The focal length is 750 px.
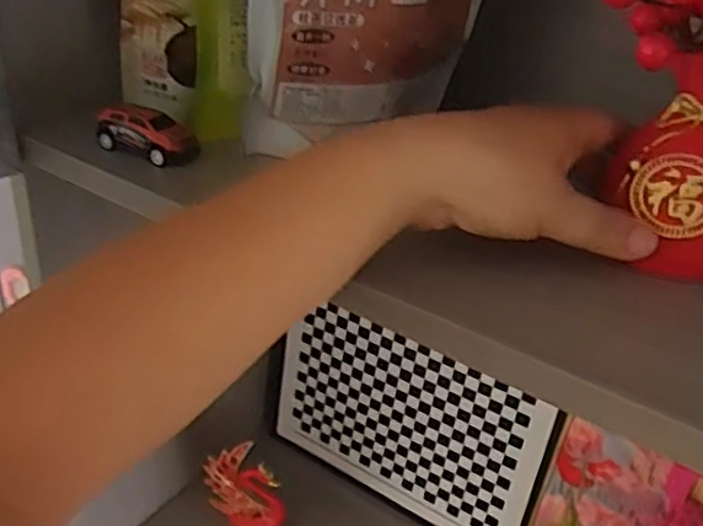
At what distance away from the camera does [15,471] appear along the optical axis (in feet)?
0.892

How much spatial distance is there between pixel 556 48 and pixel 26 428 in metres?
0.524

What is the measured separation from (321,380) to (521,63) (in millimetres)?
362

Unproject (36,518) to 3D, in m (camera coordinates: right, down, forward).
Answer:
(-0.122, 0.099, 0.284)

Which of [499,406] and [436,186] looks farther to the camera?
[499,406]

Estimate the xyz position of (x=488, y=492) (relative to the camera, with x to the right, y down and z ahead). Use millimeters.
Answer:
(127, 213, 699)

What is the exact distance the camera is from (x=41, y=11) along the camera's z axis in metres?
0.453

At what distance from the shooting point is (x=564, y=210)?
0.339 metres

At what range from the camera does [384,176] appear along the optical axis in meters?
0.304

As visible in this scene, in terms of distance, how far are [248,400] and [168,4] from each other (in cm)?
46.9

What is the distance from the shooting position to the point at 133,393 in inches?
11.88

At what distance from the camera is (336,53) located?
16.86 inches

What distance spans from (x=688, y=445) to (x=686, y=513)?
0.820 ft

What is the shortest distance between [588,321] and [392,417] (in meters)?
0.361

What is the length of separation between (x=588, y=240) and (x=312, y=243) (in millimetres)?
127

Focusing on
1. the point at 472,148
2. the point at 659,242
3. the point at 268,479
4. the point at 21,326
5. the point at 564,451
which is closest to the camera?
the point at 21,326

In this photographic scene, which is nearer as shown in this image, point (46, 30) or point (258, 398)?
point (46, 30)

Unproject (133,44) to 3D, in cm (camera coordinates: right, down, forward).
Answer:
(-13.7, -13.6, 47.2)

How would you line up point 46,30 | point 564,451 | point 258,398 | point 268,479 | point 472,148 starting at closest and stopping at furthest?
point 472,148 → point 46,30 → point 564,451 → point 268,479 → point 258,398

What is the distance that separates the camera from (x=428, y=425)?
713 millimetres

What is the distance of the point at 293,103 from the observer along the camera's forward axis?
1.468 ft

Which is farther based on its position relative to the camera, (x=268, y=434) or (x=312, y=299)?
(x=268, y=434)

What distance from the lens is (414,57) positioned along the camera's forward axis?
456 millimetres
